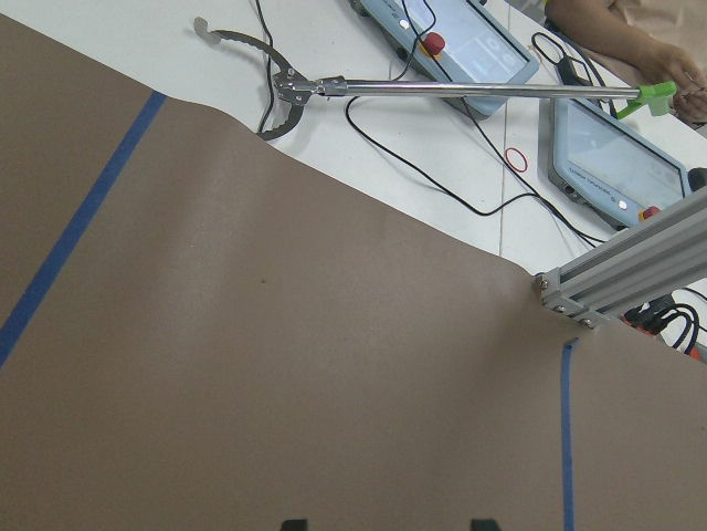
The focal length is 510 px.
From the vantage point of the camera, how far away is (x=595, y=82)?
0.968 metres

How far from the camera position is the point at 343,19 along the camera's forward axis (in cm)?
70.9

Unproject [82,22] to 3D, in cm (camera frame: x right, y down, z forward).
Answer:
(-27.2, -24.6, 51.2)

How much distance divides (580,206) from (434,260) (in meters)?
0.439

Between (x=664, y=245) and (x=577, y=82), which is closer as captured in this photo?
(x=664, y=245)

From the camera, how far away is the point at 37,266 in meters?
0.294

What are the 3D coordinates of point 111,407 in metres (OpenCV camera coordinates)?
(-0.133, 0.076, 0.281)

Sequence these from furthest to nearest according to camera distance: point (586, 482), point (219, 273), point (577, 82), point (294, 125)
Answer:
point (577, 82) > point (294, 125) > point (586, 482) > point (219, 273)

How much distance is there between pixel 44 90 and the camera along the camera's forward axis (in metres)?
0.344

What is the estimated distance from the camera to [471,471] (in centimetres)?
36.3

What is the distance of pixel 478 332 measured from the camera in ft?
1.404

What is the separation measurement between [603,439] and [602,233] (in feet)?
1.372

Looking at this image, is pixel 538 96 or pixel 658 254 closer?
pixel 658 254

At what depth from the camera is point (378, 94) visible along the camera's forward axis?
0.626 meters

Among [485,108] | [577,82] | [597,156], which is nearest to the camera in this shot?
[485,108]

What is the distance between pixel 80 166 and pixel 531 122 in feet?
2.266

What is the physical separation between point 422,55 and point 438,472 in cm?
56.1

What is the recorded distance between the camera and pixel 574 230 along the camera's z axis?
0.740m

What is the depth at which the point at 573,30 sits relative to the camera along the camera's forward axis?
1.167 metres

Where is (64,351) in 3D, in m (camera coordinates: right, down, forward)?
(-0.159, 0.045, 0.282)

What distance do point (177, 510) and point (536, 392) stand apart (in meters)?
0.291

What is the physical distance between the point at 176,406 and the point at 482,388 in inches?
9.06

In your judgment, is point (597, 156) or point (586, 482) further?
point (597, 156)
